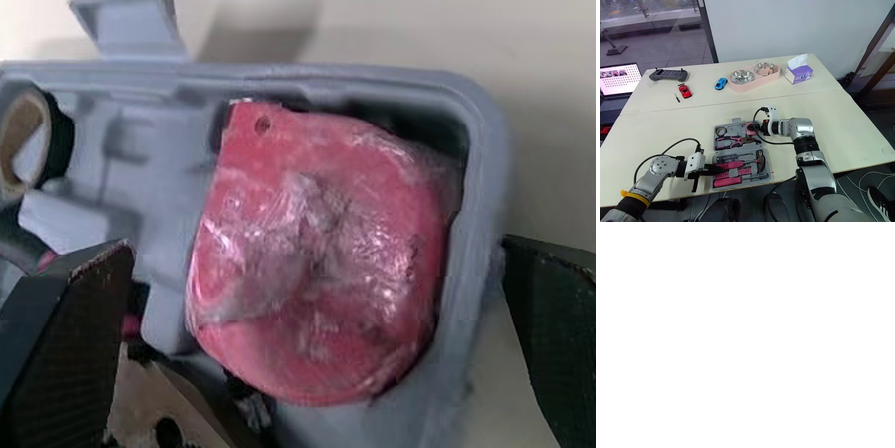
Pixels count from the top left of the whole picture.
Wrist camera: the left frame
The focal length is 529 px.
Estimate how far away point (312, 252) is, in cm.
9.9
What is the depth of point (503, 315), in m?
0.097
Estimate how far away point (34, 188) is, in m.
0.185
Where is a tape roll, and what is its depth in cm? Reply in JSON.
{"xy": [21, 135], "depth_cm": 20.1}
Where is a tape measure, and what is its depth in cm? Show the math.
Pixel: (320, 252)
Endpoints: (289, 402), (348, 117)
Size in pixels = sqrt((348 - 289)^2 + (402 - 117)^2) = 291 px
Actual size: about 5.5 cm
Depth = focal length * actual size / size in pixels = 529 * 5.5 / 291 = 10.0 cm
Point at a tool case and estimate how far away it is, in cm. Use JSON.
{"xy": [237, 92], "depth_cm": 12.5}
